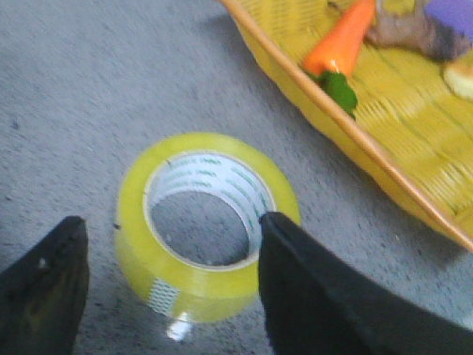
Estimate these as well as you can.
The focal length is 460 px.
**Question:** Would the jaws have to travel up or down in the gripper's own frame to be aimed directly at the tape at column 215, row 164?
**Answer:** Down.

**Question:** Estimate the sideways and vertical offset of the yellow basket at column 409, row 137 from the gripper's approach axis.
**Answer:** Right 204 mm and down 67 mm.

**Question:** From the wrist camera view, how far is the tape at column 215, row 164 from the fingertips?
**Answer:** 201 mm.

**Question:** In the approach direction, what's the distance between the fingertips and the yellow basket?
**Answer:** 270 mm.

